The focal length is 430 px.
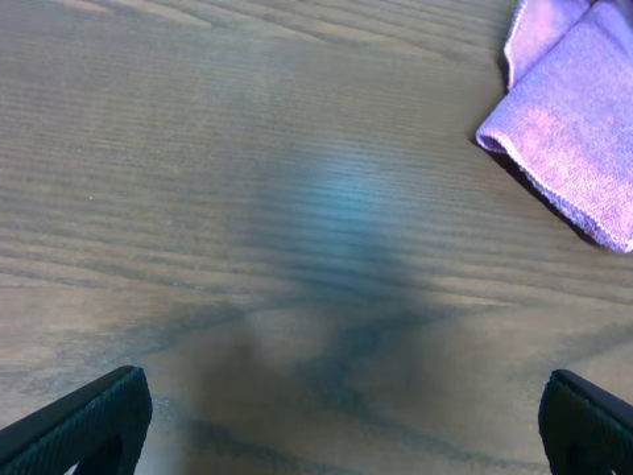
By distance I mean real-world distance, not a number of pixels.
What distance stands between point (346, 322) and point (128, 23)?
8.95 inches

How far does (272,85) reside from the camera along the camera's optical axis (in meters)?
0.263

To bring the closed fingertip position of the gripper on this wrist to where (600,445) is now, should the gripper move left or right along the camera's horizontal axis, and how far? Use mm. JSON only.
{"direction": "right", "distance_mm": 45}

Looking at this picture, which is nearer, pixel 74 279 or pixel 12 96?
pixel 74 279

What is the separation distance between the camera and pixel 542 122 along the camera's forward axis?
0.249m

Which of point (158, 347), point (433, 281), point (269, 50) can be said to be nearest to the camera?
point (158, 347)

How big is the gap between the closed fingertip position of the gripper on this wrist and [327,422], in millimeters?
99

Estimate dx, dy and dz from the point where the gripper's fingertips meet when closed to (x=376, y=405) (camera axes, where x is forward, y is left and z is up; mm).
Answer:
(93, -22, -41)

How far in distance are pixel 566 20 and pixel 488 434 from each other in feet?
0.972

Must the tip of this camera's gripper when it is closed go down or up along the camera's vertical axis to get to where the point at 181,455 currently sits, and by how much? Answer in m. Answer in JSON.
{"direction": "down", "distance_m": 0.052}

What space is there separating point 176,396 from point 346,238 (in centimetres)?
10.8

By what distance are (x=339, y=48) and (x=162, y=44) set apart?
0.112m

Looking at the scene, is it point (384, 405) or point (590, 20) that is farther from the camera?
point (590, 20)

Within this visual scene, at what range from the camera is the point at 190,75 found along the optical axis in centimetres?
25.8

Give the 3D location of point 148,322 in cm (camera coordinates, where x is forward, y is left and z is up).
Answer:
(19.2, 7.3, -3.7)

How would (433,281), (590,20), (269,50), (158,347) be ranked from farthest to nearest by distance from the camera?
(590,20)
(269,50)
(433,281)
(158,347)

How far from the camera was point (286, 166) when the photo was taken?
0.780ft

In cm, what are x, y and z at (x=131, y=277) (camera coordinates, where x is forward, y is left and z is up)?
(20.0, 8.4, -1.8)

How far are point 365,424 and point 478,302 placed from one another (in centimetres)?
8.4

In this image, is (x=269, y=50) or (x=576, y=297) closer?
(x=576, y=297)

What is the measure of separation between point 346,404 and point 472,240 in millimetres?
112

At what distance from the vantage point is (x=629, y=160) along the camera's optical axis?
24.1 centimetres

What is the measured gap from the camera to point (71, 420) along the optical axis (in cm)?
7.2

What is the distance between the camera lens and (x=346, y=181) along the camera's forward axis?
239mm

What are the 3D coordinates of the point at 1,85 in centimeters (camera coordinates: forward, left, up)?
(23.7, 16.8, 8.2)

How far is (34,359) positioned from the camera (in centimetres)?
17.9

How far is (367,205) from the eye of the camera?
0.234 meters
